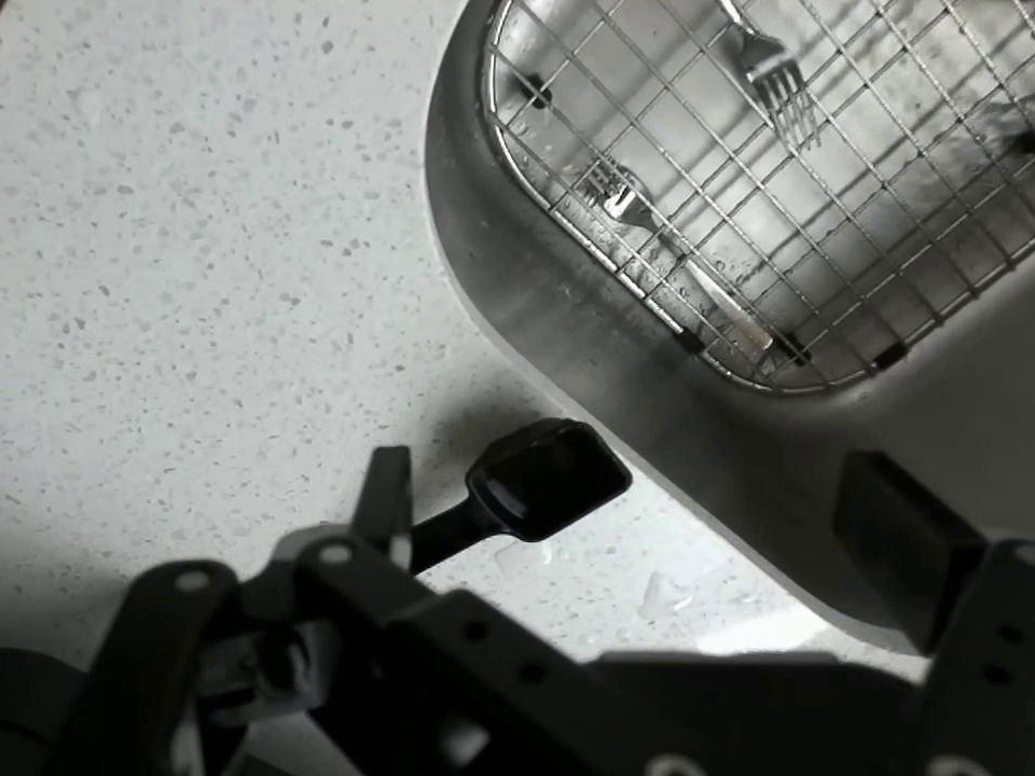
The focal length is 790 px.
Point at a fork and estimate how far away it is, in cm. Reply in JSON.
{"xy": [612, 186], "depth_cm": 50.0}
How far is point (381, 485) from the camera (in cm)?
13.8
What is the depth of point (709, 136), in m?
0.489
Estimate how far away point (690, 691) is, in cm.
9.0
